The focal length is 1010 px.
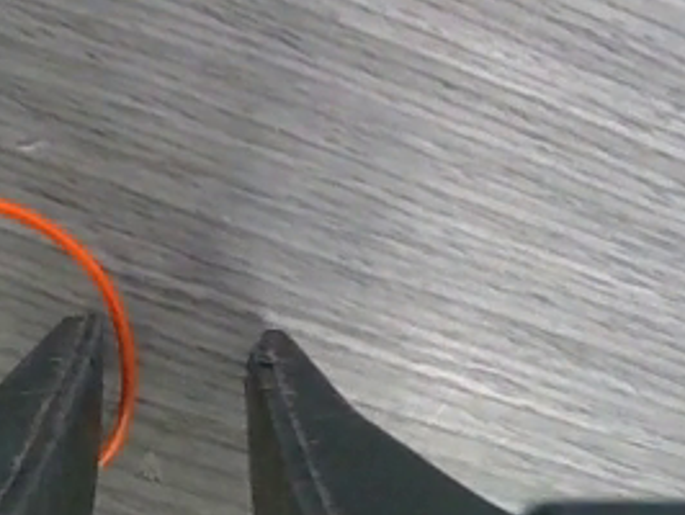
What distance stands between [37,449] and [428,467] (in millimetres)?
37

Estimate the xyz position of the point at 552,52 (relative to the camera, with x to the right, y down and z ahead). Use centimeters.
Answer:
(3.1, -3.1, 15.8)

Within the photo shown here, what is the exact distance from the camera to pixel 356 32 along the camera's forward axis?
151 mm

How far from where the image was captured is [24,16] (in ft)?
0.455

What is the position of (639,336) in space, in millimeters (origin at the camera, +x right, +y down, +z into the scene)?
(46, 12, 169)

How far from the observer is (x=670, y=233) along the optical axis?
168 millimetres

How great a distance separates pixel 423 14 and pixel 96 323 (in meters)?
0.067

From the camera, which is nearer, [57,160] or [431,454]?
[57,160]

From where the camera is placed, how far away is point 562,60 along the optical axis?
0.159 metres

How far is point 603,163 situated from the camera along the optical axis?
16.3 centimetres

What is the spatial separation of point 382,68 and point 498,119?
2.0 centimetres

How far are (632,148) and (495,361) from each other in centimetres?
3.9

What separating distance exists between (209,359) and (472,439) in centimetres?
4.4

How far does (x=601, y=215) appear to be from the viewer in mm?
164

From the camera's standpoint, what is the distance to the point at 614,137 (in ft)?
0.534

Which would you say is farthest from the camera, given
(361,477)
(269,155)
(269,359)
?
(269,155)

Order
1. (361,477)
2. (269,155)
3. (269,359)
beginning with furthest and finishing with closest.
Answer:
(269,155), (269,359), (361,477)

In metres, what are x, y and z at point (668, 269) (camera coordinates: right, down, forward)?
(0.051, 0.002, 0.168)

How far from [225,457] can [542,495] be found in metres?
0.052

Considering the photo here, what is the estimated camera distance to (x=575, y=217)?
16.3 centimetres

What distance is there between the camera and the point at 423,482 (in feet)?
0.298

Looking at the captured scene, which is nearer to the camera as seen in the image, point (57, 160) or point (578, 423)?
point (57, 160)

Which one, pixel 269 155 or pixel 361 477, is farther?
pixel 269 155
